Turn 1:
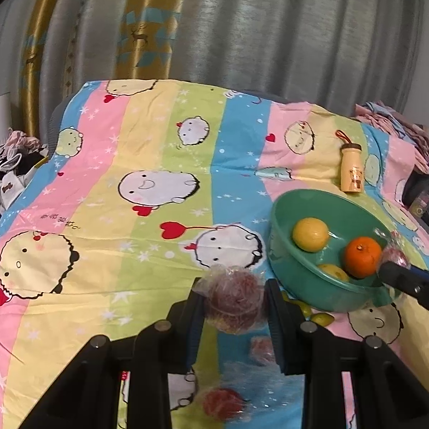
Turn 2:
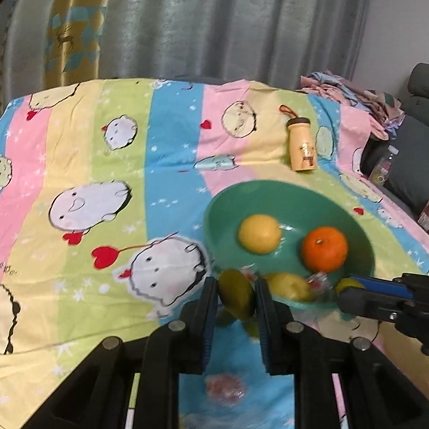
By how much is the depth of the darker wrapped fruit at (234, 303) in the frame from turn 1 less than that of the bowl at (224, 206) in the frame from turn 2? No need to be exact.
178 mm
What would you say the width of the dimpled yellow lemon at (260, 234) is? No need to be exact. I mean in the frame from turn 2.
about 59 mm
